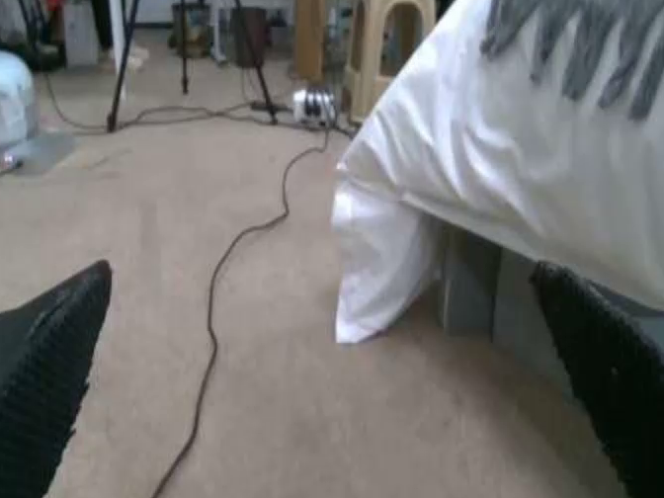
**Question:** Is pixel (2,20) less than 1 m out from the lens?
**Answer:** No

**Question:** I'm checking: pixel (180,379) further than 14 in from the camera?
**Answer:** Yes

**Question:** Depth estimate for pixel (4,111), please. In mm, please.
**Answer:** Close to 1338 mm.

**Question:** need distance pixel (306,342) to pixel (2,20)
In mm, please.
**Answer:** Around 2401 mm, point to point.

